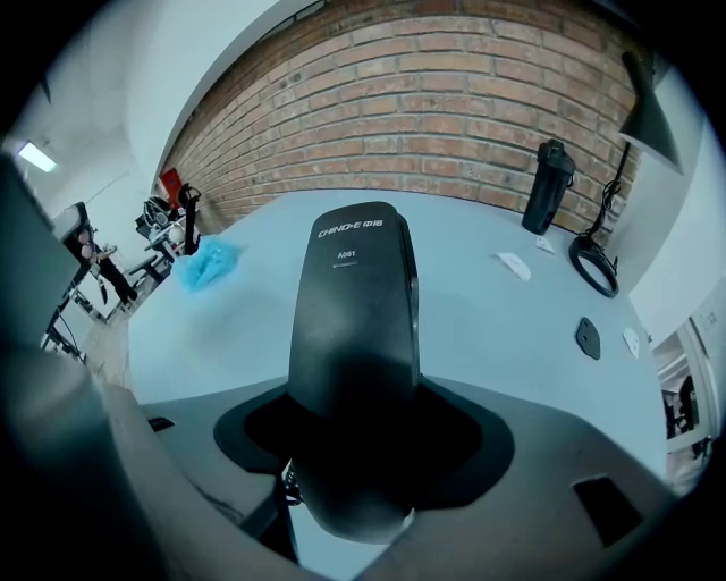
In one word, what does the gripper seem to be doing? Holding
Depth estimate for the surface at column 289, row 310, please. Around 0.227 meters.
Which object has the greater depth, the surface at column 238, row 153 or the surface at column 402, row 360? The surface at column 238, row 153.
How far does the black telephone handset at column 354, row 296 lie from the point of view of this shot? Around 0.087 meters.
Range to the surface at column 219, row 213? Around 1.169 meters.
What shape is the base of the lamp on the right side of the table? The lamp's base is a round ring.
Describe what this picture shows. A fisheye view shows a black object with CHINO-E lettering at the gripper above a pale table, with a blue plastic bag, a lamp, a dark bottle-like item and a few small flat pieces near a brick wall.
